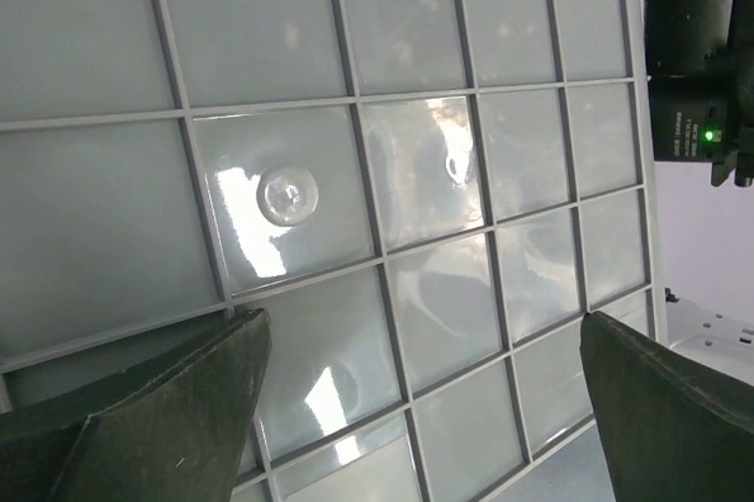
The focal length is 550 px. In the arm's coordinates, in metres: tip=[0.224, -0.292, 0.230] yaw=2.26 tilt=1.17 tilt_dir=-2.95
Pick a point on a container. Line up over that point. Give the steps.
Container: pixel (274, 93)
Spot straight below the gripper: (321, 313)
Error right in the image ≈ -0.022 m
Error up in the image ≈ 0.068 m
Image right, in the arm's axes = (cos(yaw), sin(yaw)) = (cos(2.26), sin(2.26)) = (-0.636, 0.772)
Image up, in the arm's axes = (-sin(yaw), cos(yaw)) = (-0.772, -0.636)
Move = error right × image right + error up × image up = -0.022 × (-0.636, 0.772) + 0.068 × (-0.772, -0.636) = (-0.039, -0.060) m
Goal = tip + move = (0.224, -0.292) + (-0.039, -0.060) = (0.185, -0.352) m
Distance to move = √((-0.039)² + (-0.060)²) = 0.072 m
Lined up already (within 0.02 m)? 0.072 ≥ 0.02, so no
